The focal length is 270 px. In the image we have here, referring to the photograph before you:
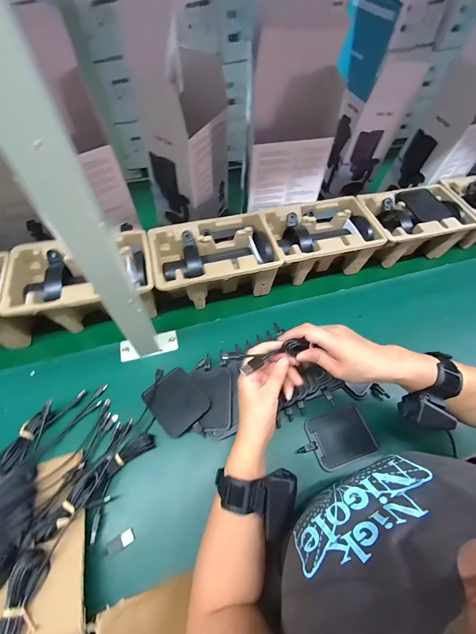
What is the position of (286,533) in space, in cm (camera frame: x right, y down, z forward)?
(5.5, 25.0, 30.9)

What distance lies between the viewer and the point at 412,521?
0.764 ft

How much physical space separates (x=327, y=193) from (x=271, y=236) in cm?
34.8

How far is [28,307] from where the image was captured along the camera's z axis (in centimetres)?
40.6

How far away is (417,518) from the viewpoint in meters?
0.234

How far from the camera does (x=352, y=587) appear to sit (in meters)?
0.206

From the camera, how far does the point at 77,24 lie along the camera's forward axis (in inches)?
20.95

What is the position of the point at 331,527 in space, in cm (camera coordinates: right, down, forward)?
(9.0, 20.4, 26.0)

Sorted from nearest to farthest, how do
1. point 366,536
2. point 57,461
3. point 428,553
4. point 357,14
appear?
point 428,553 < point 366,536 < point 57,461 < point 357,14

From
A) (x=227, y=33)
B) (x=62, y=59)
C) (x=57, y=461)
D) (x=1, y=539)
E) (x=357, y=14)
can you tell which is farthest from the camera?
(x=227, y=33)

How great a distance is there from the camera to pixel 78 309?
1.560ft

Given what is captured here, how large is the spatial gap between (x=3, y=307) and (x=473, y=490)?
608 millimetres

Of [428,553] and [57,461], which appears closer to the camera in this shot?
[428,553]

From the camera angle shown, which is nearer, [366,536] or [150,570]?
[366,536]

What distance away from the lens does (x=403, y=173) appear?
0.683 meters

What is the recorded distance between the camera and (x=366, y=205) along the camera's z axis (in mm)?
590

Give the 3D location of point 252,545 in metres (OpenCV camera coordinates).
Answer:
(0.017, 0.266, 0.313)

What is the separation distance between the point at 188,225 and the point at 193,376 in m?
0.285

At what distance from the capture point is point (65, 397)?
426mm

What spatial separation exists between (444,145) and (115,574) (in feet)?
3.066

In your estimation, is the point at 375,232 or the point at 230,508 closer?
the point at 230,508

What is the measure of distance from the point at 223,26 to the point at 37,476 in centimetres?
90.2

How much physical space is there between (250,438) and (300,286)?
0.367 metres
